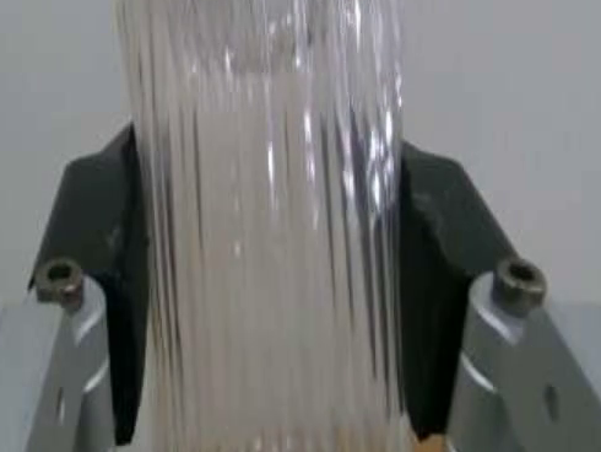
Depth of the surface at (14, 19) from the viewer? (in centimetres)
Its depth is about 55.7 centimetres.
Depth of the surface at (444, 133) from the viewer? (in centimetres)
Its depth is about 56.5 centimetres.
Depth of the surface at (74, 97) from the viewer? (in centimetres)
Its depth is about 57.1 centimetres.
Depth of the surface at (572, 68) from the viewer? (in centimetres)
Its depth is about 55.1 centimetres.
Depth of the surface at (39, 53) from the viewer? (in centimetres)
Its depth is about 56.3 centimetres.
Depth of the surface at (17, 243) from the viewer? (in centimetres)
Its depth is about 60.3 centimetres.
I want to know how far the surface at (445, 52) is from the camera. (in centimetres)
Maybe 55.1 centimetres.
